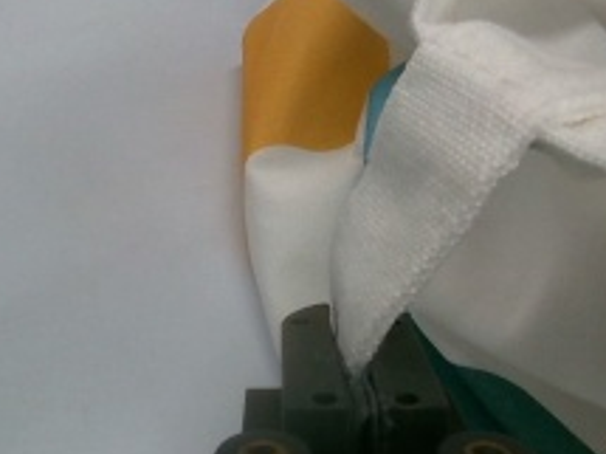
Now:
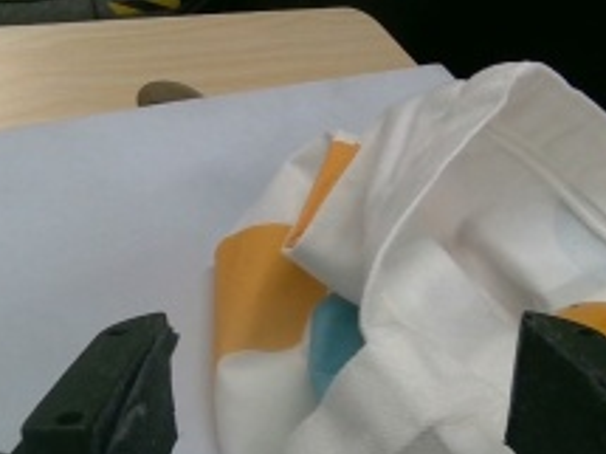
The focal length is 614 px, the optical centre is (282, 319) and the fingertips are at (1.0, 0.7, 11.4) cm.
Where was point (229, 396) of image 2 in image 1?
[261, 199]
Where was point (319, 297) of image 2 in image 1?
[381, 70]
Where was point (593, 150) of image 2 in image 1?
out of view
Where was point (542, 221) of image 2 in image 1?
out of view
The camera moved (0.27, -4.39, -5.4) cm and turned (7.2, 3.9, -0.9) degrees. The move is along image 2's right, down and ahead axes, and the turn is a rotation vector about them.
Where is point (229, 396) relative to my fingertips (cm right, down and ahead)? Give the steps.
In image 1: (261, 199)
Lens distortion: small
Without the rotation = (261, 199) rotated by (-7.2, -3.9, 0.9) degrees = (221, 277)
Shift in y = 277 − 396 = -119 px
Pixels from centre = 277 − 319 = -42 px
Depth = (focal length × move down − pixels from centre × move ahead) ÷ shift = (614 × (-4.39) − (-42) × (-5.4)) ÷ (-119) = (-2695.46 − 226.8) ÷ (-119) = -2922.26 ÷ (-119) = 24.6 cm
Right of the camera = (x − centre x) × depth ÷ focal length = (229 − 282) × 24.6 ÷ 614 = -2.1 cm
Down from the camera = (y − centre y) × depth ÷ focal length = (396 − 319) × 24.6 ÷ 614 = 3.1 cm
From the fingertips = (right, down, depth) − fingertips = (-2.1, 3.1, 24.6) − (1.0, 0.7, 11.4) = (-3.1, 2.4, 13.2) cm
Between the fingers? no
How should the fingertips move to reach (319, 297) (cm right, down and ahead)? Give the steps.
In image 1: (381, 70)
Lens distortion: small
Without the rotation = (381, 70) rotated by (-7.2, -3.9, 0.9) degrees = (338, 159)
Shift in y = 159 − 297 = -138 px
Pixels from centre = 159 − 319 = -160 px
Depth = (focal length × move down − pixels from centre × move ahead) ÷ shift = (614 × (-4.39) − (-160) × (-5.4)) ÷ (-138) = (-2695.46 − 864) ÷ (-138) = -3559.46 ÷ (-138) = 25.8 cm
Right of the camera = (x − centre x) × depth ÷ focal length = (319 − 282) × 25.8 ÷ 614 = 1.6 cm
Down from the camera = (y − centre y) × depth ÷ focal length = (297 − 319) × 25.8 ÷ 614 = -0.9 cm
From the fingertips = (right, down, depth) − fingertips = (1.6, -0.9, 25.8) − (1.0, 0.7, 11.4) = (0.6, -1.6, 14.4) cm
Between the fingers? no
